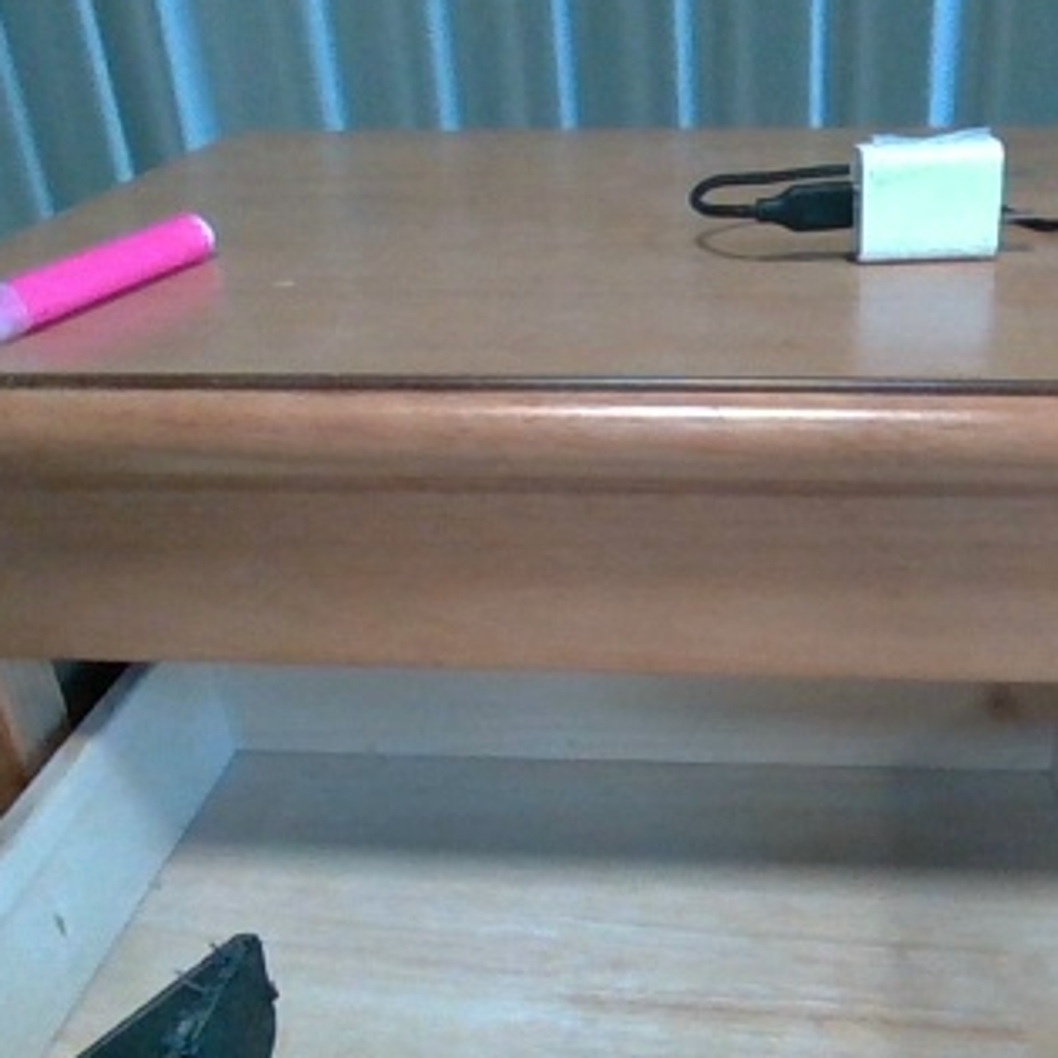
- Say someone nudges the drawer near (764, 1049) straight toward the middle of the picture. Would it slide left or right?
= left
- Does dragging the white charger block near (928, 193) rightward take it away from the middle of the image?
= yes
